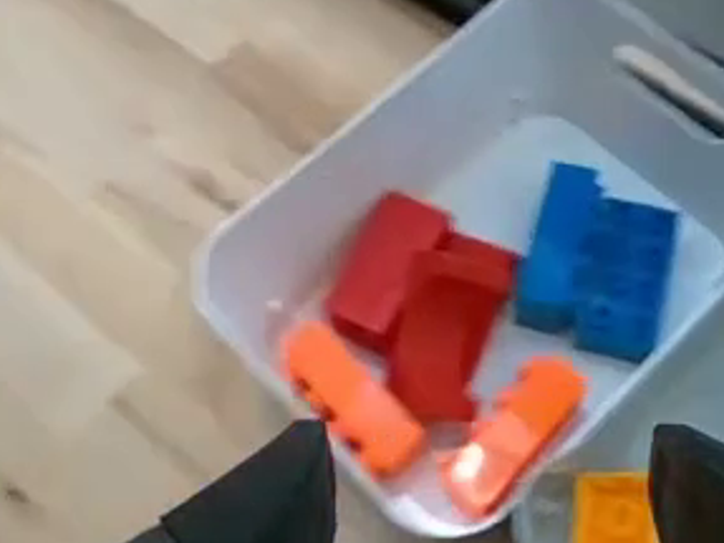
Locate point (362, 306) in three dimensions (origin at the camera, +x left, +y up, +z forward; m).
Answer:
(-0.001, -0.014, 0.326)

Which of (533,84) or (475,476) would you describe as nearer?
(475,476)

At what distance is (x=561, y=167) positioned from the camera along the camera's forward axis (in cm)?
33.6

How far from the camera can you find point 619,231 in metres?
0.330

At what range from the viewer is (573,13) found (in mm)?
330

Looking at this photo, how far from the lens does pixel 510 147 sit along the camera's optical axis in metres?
0.382

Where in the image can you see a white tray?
(245, 258)

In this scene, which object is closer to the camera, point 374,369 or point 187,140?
point 374,369

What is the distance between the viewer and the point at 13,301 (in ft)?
1.268

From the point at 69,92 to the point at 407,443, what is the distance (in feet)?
0.867

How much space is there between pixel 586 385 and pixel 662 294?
0.047 m

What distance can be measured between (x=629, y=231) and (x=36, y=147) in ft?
0.949

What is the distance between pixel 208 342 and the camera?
365mm

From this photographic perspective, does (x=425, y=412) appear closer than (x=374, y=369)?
Yes

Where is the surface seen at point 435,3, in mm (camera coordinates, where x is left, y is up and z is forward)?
(-38, 135, 421)

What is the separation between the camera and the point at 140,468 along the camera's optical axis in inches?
13.57

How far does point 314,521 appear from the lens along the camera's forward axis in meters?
0.090

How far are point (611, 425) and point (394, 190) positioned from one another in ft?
0.433
